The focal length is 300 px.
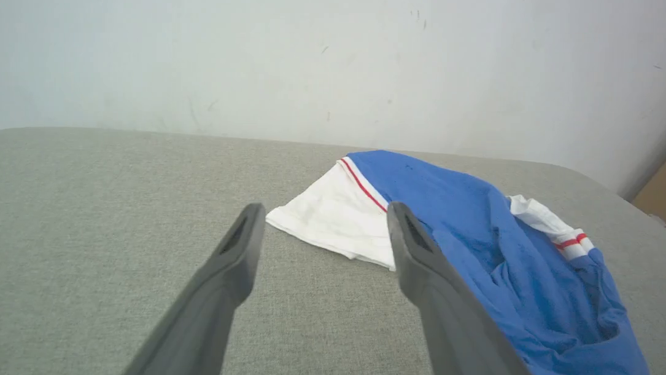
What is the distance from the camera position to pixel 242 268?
3.22 inches

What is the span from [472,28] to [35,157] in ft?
2.338

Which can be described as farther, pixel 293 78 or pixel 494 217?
pixel 293 78

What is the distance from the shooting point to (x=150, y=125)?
58.3 centimetres

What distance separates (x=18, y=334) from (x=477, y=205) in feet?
1.264

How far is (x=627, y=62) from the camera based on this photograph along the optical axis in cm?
66.2

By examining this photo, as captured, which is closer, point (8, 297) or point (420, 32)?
point (8, 297)

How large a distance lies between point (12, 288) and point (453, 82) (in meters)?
0.708

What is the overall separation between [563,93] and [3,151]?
101.2 centimetres

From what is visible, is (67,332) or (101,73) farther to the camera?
(101,73)

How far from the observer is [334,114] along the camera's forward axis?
0.631m

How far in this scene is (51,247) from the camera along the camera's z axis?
24.0cm

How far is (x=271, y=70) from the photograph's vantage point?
1.846ft

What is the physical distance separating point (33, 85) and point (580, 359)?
0.818m

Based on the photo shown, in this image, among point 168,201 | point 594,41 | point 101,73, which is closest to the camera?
point 168,201

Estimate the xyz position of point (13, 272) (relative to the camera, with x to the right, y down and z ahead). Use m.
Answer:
(-0.240, 0.063, 0.218)

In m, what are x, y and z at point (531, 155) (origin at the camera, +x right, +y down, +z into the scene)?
(0.525, -0.085, 0.775)

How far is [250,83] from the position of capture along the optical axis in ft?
1.870

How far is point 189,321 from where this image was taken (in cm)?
6.3

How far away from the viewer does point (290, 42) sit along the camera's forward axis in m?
0.541

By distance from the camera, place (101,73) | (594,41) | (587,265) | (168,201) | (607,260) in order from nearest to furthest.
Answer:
(587,265)
(168,201)
(607,260)
(101,73)
(594,41)

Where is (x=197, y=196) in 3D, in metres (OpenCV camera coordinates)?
(-0.140, 0.009, 0.316)

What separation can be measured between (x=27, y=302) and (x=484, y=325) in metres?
0.286
